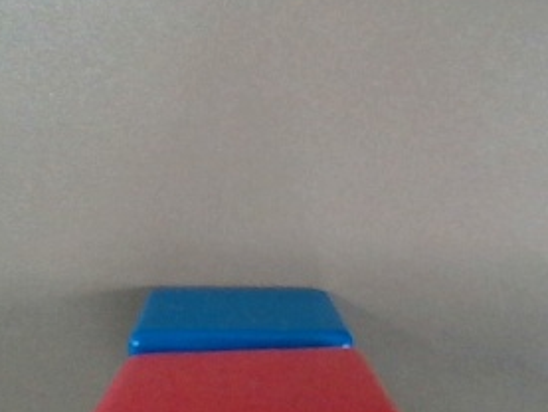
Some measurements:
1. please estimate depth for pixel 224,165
Its depth is about 20.9 centimeters.
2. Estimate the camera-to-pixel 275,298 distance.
Estimated at 20.3 centimeters.
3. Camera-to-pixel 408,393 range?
The camera is 22.0 centimeters from pixel 408,393.
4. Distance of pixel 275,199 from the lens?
That's 21.1 centimeters.
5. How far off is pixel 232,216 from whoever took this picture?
The camera is 21.1 centimeters from pixel 232,216.
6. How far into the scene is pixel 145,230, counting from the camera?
21.0 centimeters or so.
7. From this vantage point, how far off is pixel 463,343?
22.0 centimeters or so.
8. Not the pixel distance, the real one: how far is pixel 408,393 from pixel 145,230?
Around 8.8 centimeters, point to point.
